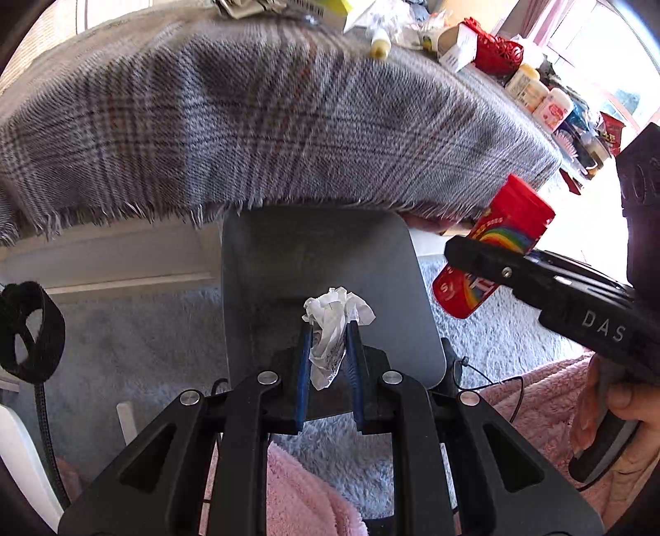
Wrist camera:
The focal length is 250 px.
Query: The surface at [438, 350] is less than 9 cm from camera, true?
[1] Yes
[2] No
Result: 2
Query: the grey bin at pixel [289, 256] or the grey plaid cloth at pixel [268, 124] nearer to camera
[1] the grey plaid cloth
[2] the grey bin
Result: 1
Query: Which of the surface at [416, 180] and the surface at [262, 90] is at the greater distance from the camera?
[1] the surface at [416, 180]
[2] the surface at [262, 90]
Result: 1
Query: what is distance of the crumpled white paper wad at pixel [335, 326] to the camera
[1] 12.1 cm
[2] 8.6 cm
Result: 1
